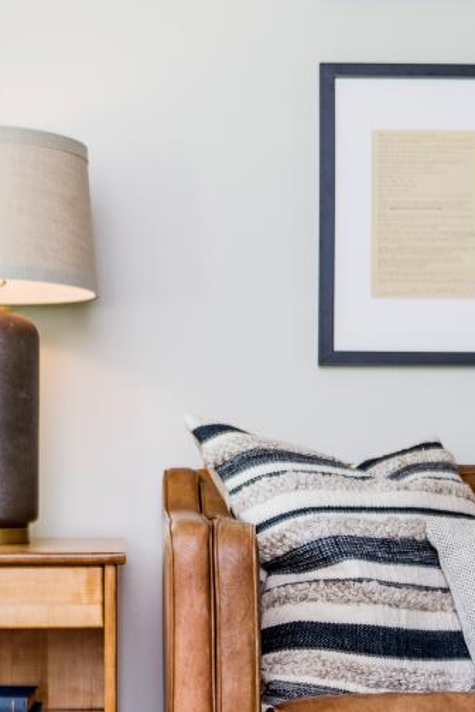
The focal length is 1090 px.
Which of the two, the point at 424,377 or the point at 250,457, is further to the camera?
the point at 424,377

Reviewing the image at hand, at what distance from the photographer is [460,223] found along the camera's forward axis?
239 centimetres

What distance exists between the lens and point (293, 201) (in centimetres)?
238

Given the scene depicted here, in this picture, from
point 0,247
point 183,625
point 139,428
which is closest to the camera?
point 183,625

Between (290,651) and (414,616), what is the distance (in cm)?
22

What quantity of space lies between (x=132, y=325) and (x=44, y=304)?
192mm

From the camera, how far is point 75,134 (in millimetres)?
2350

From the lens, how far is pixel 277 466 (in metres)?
1.84

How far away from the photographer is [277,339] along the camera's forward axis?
2355 millimetres

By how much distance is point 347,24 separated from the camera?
7.90ft

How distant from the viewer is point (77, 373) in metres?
2.32

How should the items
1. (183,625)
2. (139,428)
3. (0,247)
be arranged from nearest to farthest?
(183,625) → (0,247) → (139,428)

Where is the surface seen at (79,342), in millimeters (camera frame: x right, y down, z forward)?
(-338, -29, 2322)

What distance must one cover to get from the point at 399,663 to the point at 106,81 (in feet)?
4.50

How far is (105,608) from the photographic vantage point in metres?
1.80

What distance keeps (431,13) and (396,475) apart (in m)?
1.06

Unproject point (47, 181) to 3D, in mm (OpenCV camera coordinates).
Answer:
(-336, -308, 1924)

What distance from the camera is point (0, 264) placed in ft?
6.05

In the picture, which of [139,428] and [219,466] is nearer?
[219,466]

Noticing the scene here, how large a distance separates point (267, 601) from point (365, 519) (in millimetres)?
213

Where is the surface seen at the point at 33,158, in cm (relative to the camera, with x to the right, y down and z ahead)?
(-36, -35, 191)

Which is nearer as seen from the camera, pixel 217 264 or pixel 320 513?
pixel 320 513

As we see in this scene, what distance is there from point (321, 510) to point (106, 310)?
0.78 m
